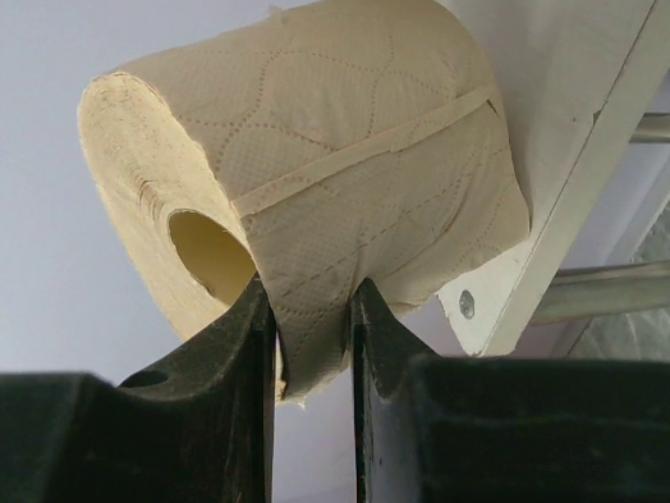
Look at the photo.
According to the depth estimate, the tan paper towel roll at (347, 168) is 116mm from the camera.
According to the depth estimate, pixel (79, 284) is 457mm from the camera.
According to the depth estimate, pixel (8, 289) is 446mm from the camera.
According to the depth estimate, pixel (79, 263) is 442mm from the camera.
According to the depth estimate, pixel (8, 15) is 306mm from the camera.
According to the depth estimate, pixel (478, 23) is 192mm from the camera.
